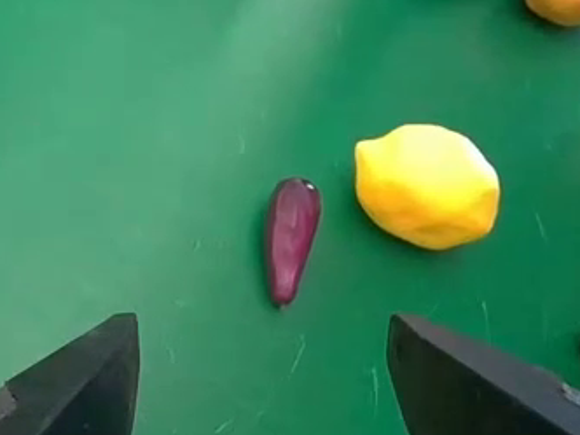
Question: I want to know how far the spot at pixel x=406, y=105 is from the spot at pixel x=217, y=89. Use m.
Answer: Roughly 0.115 metres.

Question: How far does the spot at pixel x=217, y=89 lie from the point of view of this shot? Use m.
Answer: Estimated at 0.288 metres.

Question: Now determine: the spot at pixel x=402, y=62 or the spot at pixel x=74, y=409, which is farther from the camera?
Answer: Farther: the spot at pixel x=402, y=62

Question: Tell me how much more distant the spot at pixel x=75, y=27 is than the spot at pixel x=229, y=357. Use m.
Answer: The gap is 0.040 metres.

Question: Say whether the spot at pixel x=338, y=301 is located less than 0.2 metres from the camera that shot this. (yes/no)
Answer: No.

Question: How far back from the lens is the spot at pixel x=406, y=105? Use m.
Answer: Close to 0.340 metres.

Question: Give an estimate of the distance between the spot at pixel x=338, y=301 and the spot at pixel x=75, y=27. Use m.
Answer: Straight line: 0.183 metres.

